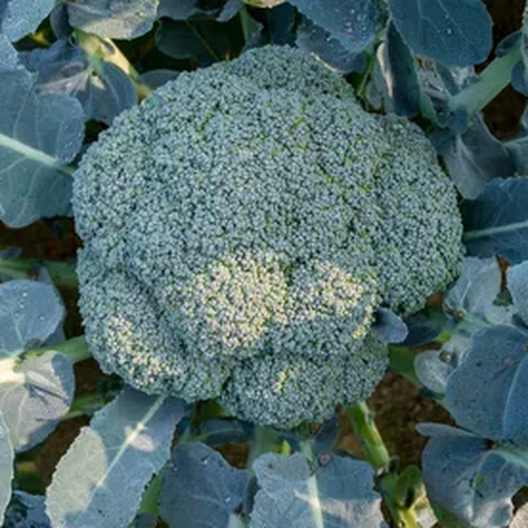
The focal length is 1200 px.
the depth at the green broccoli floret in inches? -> 18.4 inches
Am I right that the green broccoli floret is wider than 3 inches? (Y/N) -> Y
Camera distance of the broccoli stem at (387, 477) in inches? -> 22.0 inches
